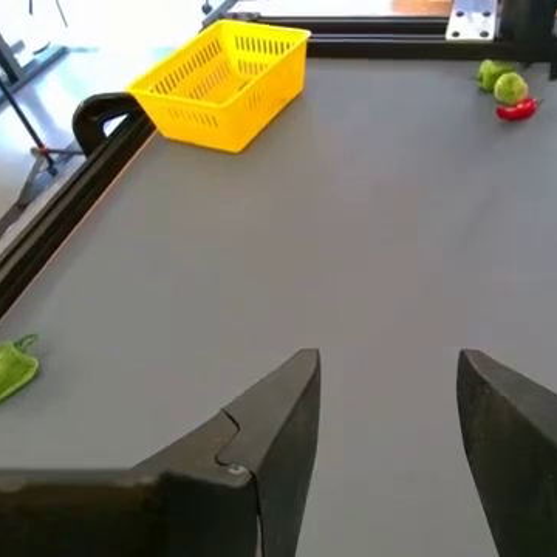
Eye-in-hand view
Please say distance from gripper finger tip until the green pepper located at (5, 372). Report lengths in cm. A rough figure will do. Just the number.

29

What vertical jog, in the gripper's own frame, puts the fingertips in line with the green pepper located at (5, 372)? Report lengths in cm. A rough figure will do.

10 down

